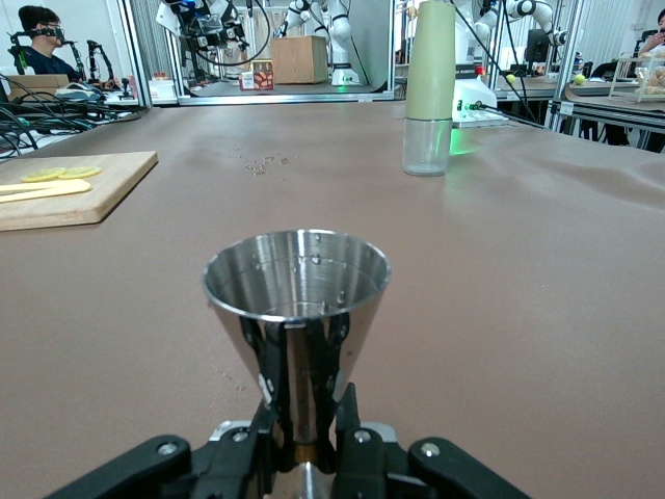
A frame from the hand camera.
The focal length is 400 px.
What is the depth value of the surface at <314, 335>?
A: 15.3 cm
B: 8.8 cm
B
What depth does the camera see the jigger at <297, 282> at?
A: 25.2 cm
B: 12.2 cm
B
Quick one: the surface at <572, 181> or the surface at <64, 458>, which is farther out from the camera?
A: the surface at <572, 181>
B: the surface at <64, 458>
A
How far does the surface at <522, 418> lie from the point of view of this shot?
A: 20.1 cm
B: 9.1 cm
C: 13.5 cm
A
Is the camera closer to the surface at <353, 412> than to the surface at <270, 119>?
A: Yes
B: No
A
